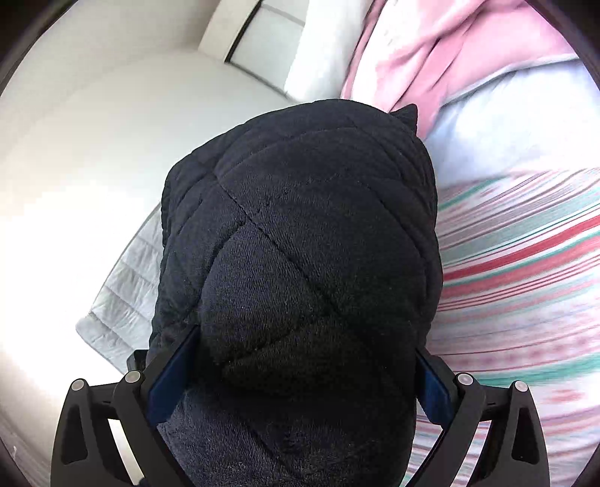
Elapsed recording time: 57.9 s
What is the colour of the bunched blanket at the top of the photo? Pink
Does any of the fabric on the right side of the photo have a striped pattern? Yes
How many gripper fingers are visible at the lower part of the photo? Two
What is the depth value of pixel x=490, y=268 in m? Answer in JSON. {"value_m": 0.242}
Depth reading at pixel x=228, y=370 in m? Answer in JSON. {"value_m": 0.078}
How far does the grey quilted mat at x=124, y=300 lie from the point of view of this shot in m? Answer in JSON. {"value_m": 0.832}
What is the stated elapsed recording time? 57.9 s
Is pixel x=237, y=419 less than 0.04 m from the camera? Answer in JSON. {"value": false}
